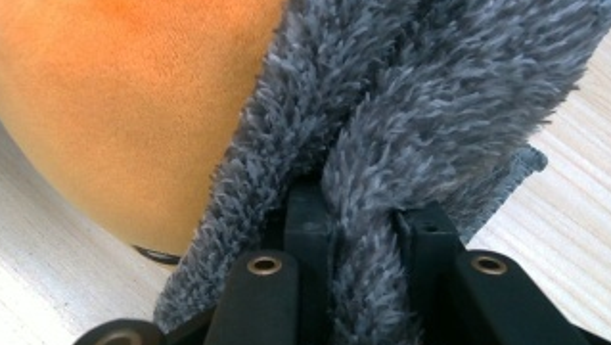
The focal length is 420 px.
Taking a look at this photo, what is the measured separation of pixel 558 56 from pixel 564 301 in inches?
6.41

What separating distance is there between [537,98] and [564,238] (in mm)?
159

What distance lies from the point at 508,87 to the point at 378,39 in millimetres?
25

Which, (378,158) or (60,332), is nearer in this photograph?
(378,158)

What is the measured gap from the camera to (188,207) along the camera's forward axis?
101 millimetres

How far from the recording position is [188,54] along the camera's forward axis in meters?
0.101

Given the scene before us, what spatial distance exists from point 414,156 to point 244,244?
0.043 metres

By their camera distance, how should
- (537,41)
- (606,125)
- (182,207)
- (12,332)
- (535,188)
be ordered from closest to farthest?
(537,41), (182,207), (12,332), (535,188), (606,125)

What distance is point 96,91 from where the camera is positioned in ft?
0.341

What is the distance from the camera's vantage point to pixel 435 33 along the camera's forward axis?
0.075 m

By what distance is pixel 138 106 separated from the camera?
105mm

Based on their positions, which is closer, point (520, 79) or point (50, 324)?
point (520, 79)

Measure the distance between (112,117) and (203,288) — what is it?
49mm

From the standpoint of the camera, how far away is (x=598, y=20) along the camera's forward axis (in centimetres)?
6.9

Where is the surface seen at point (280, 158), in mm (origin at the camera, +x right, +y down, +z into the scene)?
(-5, -3, 85)

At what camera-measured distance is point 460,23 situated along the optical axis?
72 mm

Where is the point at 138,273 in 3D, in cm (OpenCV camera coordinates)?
(-6.8, 4.1, 17.0)

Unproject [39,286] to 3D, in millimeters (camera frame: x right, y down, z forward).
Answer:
(-104, 45, 164)

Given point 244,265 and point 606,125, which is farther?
point 606,125

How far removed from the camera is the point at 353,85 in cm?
8.1

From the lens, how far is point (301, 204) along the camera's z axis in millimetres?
86

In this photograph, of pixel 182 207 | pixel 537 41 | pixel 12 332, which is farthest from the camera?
pixel 12 332

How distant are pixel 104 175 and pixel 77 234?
75mm
